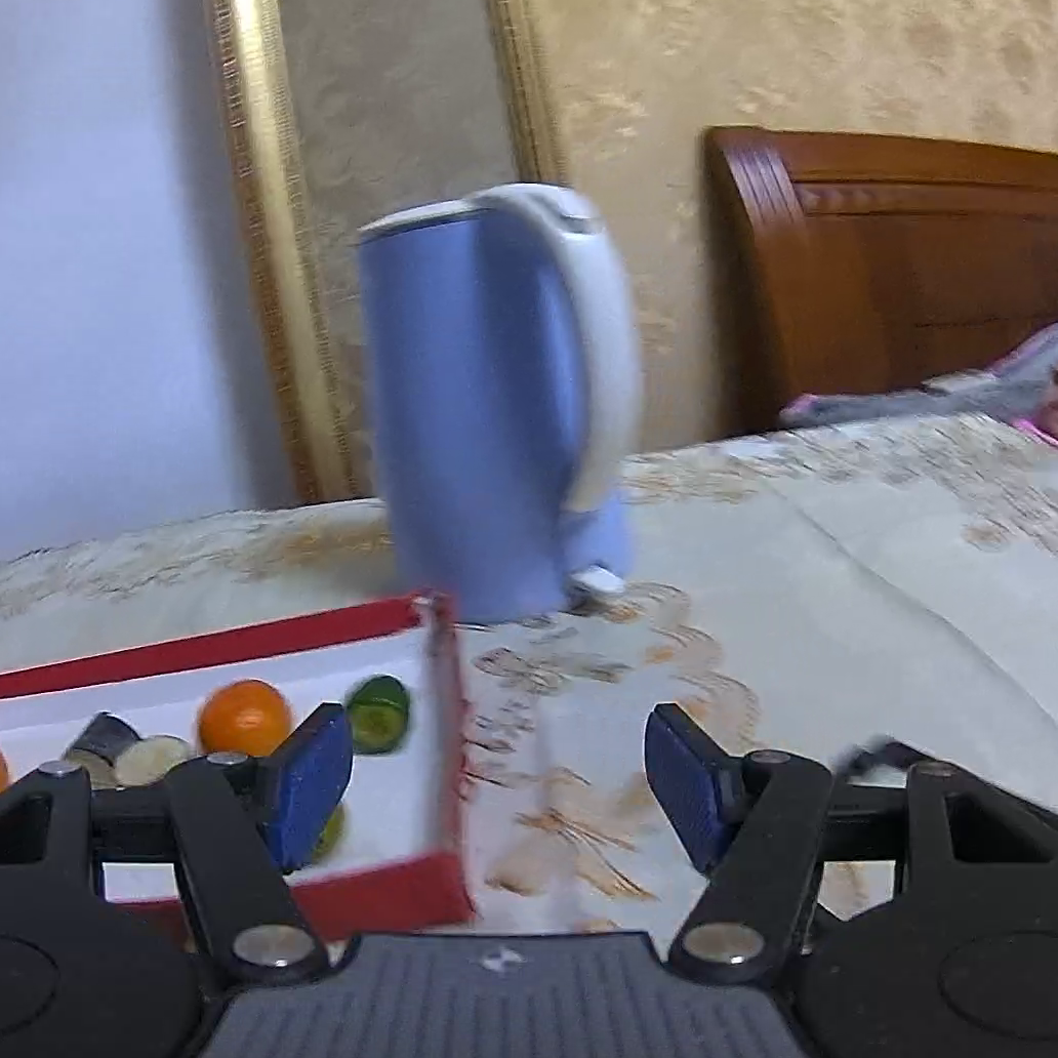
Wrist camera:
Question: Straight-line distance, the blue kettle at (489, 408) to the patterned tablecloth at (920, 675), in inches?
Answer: About 9.9 inches

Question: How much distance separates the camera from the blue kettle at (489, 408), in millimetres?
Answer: About 398 millimetres

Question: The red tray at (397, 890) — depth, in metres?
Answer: About 0.216 metres

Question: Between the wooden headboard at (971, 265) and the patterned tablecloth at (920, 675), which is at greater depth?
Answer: The wooden headboard

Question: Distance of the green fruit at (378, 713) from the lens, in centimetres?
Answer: About 31.4 centimetres

